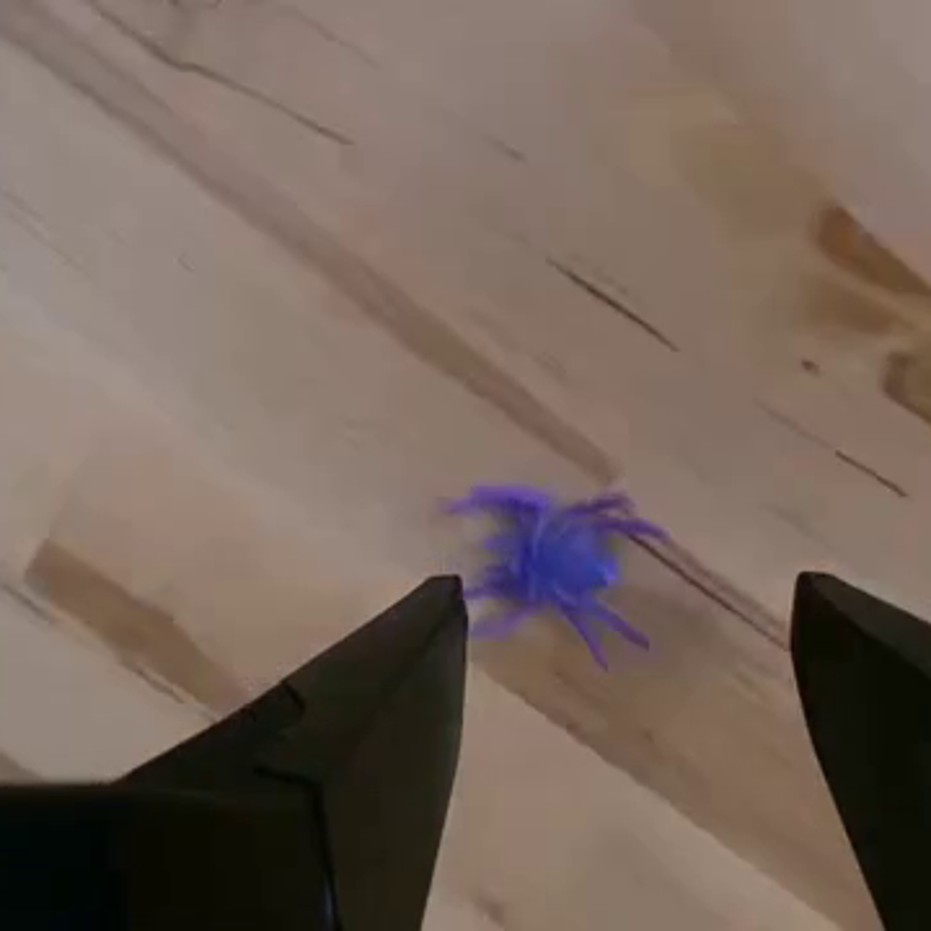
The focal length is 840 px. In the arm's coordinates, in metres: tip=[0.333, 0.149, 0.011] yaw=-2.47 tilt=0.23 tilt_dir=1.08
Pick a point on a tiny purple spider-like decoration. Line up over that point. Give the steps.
Tiny purple spider-like decoration: at (552, 562)
Going straight down, the gripper lands at: (655, 547)
Offset right in the image ≈ -0.016 m
Offset up in the image ≈ -0.004 m
Image right, in the arm's axes = (cos(yaw), sin(yaw)) = (cos(-2.47), sin(-2.47)) = (-0.783, -0.622)
Image up, in the arm's axes = (-sin(yaw), cos(yaw)) = (0.622, -0.783)
Move = offset right · image right + offset up · image up = -0.016 · (-0.783, -0.622) + (-0.004) · (0.622, -0.783) = (0.010, 0.013) m
Goal = tip + move = (0.333, 0.149) + (0.010, 0.013) = (0.343, 0.162) m
Distance to move = √(0.010² + 0.013²) = 0.016 m
Lined up before the move (within 0.02 m)? 0.016 < 0.02, so yes
